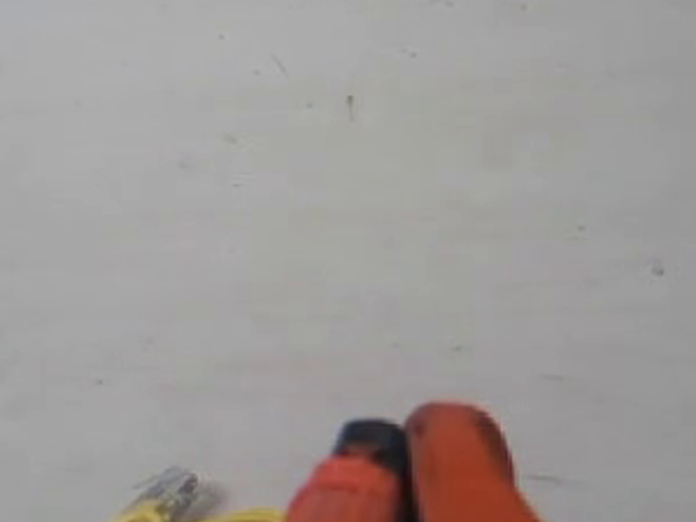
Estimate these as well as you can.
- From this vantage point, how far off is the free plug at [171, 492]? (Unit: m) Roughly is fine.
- Roughly 0.35 m.
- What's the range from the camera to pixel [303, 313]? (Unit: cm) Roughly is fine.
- Somewhere near 41 cm.
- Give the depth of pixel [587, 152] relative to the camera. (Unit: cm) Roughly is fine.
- 47 cm from the camera.
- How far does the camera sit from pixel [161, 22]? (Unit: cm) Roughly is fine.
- It's 63 cm away.
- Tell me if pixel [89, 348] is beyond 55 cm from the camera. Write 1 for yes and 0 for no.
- 0
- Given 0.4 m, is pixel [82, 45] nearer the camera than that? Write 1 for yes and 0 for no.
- 0
